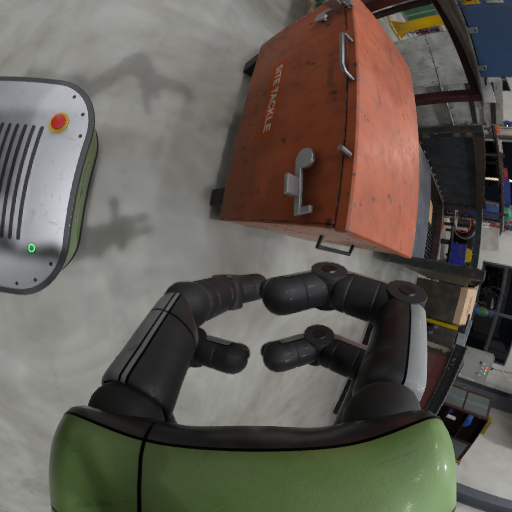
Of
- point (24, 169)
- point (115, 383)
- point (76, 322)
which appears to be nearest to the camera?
point (115, 383)

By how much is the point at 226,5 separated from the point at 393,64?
0.831 metres

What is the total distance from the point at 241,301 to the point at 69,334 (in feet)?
2.525

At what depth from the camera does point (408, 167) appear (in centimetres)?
49.7

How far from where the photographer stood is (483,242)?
4.261 metres

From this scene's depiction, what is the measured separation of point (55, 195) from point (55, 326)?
469mm

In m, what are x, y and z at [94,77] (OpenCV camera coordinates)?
(-0.519, -0.573, 0.439)

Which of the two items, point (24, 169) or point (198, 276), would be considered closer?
point (24, 169)

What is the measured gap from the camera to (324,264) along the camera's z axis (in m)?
0.097

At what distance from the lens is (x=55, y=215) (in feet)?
1.039

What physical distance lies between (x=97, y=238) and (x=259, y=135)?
0.560 m

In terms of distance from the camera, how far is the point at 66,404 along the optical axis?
0.517 meters

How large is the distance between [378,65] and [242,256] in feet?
2.599

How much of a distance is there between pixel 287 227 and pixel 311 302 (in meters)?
0.446

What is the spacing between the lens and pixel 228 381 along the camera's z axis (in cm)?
94.9

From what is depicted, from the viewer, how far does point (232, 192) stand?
647 millimetres

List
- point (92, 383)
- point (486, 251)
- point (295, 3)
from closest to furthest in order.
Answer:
1. point (92, 383)
2. point (295, 3)
3. point (486, 251)

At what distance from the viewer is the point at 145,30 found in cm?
47.0

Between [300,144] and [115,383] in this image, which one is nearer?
[115,383]

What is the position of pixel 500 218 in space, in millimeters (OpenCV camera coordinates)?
(3561, -546, 1909)

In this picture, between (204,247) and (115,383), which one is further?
(204,247)

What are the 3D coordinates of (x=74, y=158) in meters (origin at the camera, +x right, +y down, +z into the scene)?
(-0.355, -0.191, 0.319)

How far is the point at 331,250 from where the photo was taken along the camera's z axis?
1.881ft
